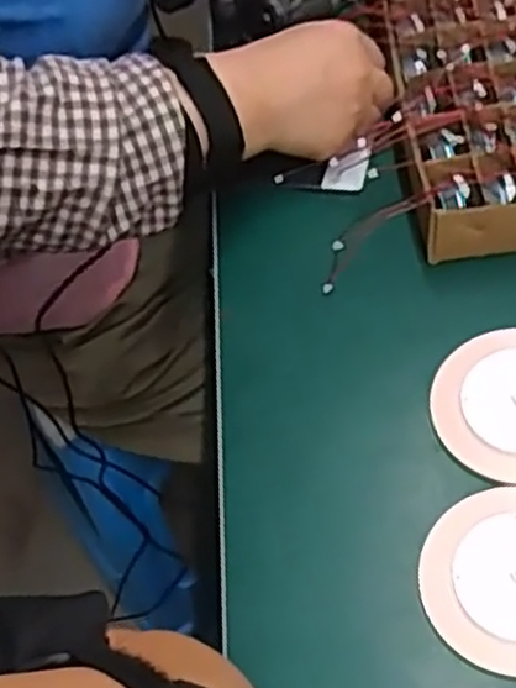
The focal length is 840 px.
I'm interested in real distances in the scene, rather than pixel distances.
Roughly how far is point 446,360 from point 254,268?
0.14 m

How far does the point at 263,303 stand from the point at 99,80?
149 mm

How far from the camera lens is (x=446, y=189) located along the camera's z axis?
52.9 cm

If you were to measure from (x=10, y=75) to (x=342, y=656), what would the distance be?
339 mm

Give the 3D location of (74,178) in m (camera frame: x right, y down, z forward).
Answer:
(-0.095, -0.083, 0.485)

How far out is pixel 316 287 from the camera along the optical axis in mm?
538

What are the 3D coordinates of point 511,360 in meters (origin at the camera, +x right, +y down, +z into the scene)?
(0.147, 0.010, 0.481)

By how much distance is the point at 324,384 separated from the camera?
501 millimetres

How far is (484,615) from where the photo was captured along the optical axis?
1.293ft

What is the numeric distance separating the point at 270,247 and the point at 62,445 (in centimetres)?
37.7

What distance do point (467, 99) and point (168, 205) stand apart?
0.20 metres

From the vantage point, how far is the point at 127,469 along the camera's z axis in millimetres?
859

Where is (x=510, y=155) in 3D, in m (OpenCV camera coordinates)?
(0.155, -0.111, 0.534)

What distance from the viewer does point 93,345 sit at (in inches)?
28.69

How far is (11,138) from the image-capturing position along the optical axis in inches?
18.38

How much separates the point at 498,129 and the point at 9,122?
0.935ft

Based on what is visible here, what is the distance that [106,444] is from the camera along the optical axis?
83.3cm

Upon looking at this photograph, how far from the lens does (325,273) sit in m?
0.54
